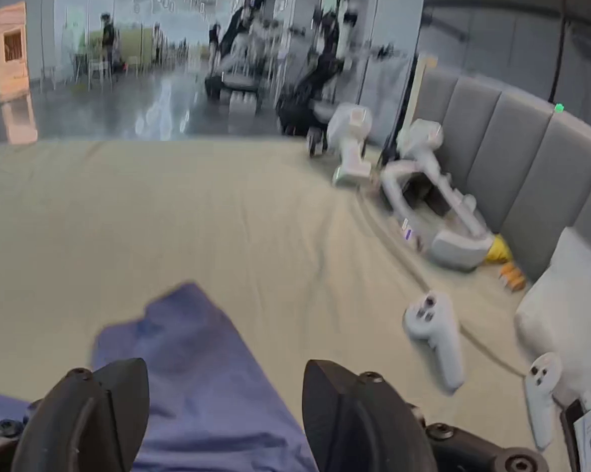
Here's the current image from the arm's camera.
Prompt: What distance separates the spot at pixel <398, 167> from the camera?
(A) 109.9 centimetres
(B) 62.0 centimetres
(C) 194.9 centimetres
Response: (B) 62.0 centimetres

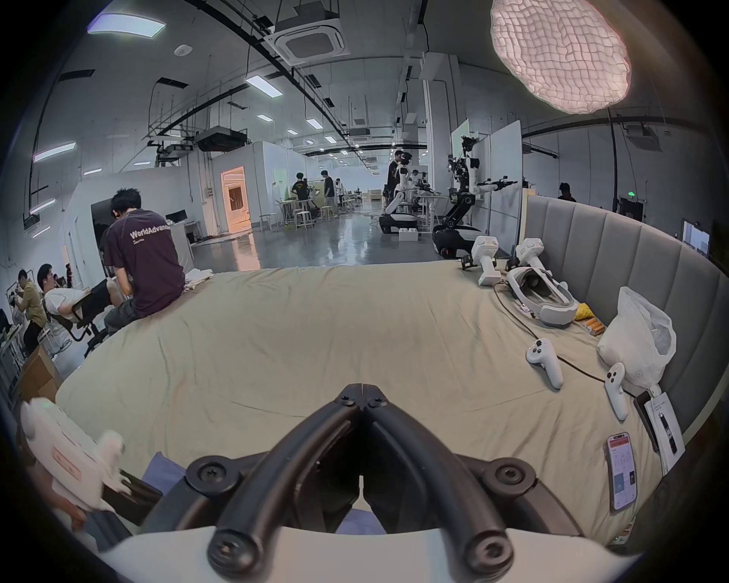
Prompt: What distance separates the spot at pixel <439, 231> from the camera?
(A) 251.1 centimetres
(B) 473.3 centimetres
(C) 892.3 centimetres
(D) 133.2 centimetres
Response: (A) 251.1 centimetres

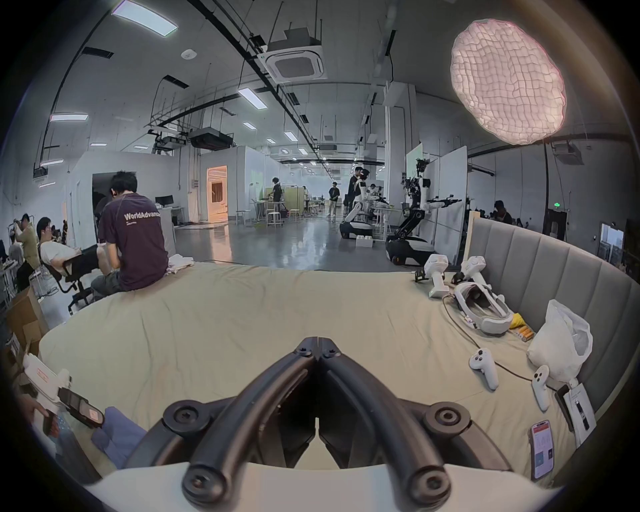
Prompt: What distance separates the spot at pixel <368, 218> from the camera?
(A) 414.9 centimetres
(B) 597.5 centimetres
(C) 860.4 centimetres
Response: (A) 414.9 centimetres

